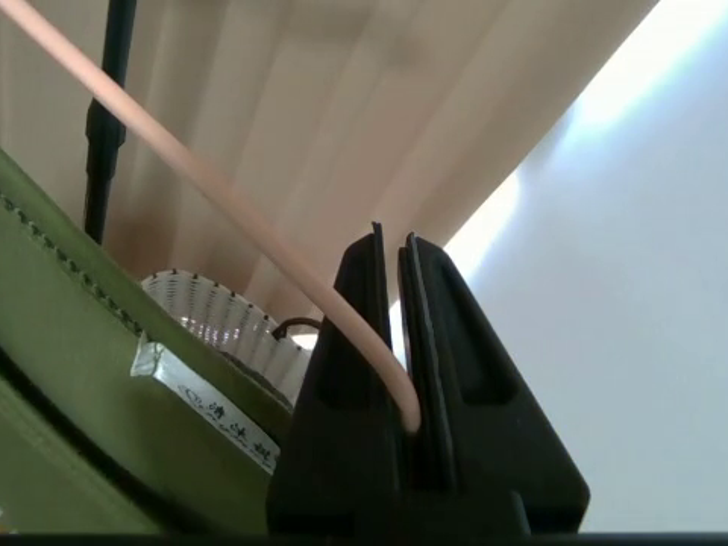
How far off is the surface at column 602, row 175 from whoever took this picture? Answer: 81.5 centimeters
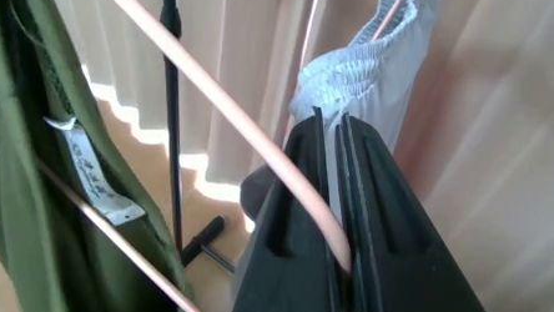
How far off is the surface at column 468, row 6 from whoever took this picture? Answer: 61.5 centimeters
